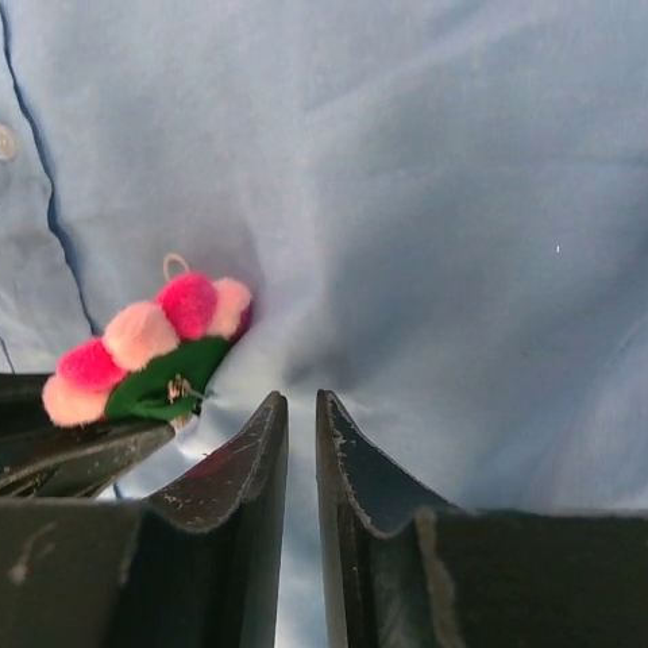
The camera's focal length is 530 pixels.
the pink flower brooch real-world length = 6 cm
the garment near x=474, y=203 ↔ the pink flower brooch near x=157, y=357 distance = 9 cm
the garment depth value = 12 cm
